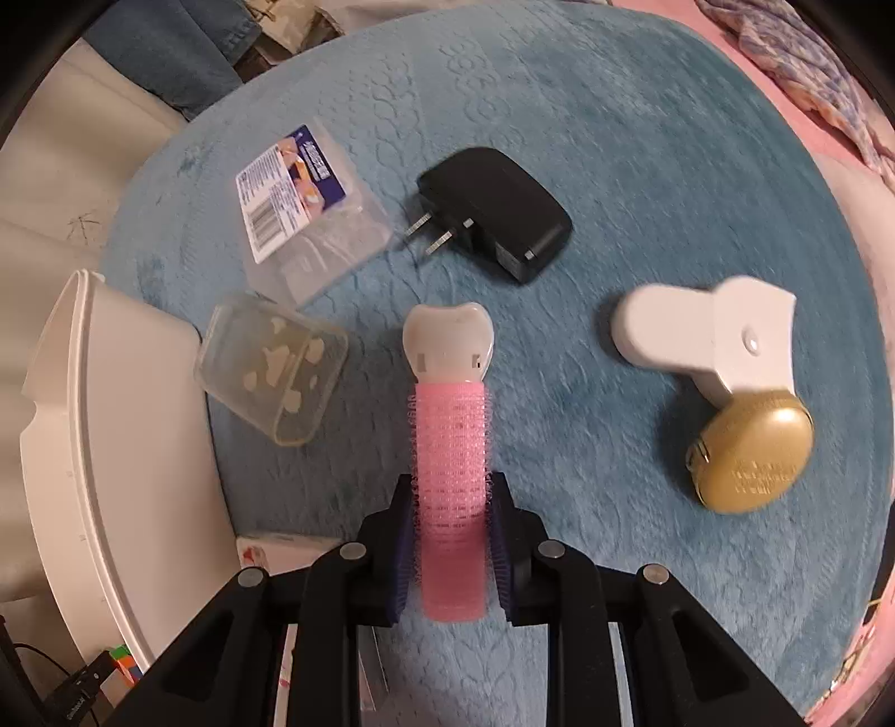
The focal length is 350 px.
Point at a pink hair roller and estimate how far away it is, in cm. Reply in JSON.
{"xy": [448, 344], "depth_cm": 10.5}
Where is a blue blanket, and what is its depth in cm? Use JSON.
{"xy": [682, 180], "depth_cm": 11.7}
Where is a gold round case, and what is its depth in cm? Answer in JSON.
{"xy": [731, 480], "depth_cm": 9.0}
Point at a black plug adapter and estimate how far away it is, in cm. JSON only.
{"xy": [486, 203], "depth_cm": 10.9}
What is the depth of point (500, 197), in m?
0.11
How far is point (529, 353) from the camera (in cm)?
12.5
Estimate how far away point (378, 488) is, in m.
0.13
